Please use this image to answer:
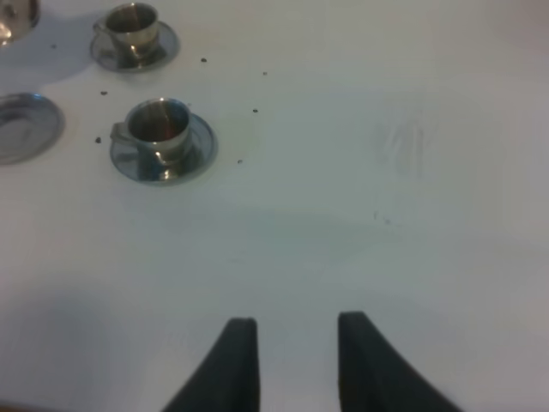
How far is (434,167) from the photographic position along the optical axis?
50.0cm

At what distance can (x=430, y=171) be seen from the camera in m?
0.498

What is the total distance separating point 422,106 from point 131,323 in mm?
361

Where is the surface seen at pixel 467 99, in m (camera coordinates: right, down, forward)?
(0.203, -0.114, 0.560)

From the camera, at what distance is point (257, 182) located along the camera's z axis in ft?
1.610

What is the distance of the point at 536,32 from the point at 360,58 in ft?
0.725

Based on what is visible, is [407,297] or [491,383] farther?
[407,297]

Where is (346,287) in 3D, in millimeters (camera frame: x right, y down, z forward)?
(56, 65, 421)

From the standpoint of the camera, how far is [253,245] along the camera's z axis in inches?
17.61

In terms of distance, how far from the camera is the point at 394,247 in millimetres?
445

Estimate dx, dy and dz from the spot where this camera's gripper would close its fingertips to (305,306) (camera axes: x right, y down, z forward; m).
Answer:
(0.021, 0.049, 0.291)

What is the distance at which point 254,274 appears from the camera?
0.429 m

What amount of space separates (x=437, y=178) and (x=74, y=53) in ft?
1.420

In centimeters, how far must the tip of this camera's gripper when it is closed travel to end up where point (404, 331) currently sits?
30.0

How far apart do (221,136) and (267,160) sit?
57mm

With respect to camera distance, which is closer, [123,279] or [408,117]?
[123,279]

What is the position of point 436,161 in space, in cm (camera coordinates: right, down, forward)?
(15.4, -4.3, 50.5)

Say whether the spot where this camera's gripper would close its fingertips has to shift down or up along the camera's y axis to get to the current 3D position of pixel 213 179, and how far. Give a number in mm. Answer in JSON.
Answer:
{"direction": "up", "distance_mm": 55}

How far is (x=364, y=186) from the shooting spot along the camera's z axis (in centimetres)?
48.6

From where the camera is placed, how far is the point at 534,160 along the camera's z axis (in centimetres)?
50.5

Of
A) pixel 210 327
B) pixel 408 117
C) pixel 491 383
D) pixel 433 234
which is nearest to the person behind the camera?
pixel 491 383

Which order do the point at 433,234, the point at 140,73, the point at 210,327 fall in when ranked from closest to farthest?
the point at 210,327 < the point at 433,234 < the point at 140,73

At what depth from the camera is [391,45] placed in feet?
2.031

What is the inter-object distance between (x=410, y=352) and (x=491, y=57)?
0.381 metres

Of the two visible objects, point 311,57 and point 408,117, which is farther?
point 311,57

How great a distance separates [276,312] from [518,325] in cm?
18.3

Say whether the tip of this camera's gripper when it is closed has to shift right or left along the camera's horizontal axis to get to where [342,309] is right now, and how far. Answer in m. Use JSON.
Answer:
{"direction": "right", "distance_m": 0.049}
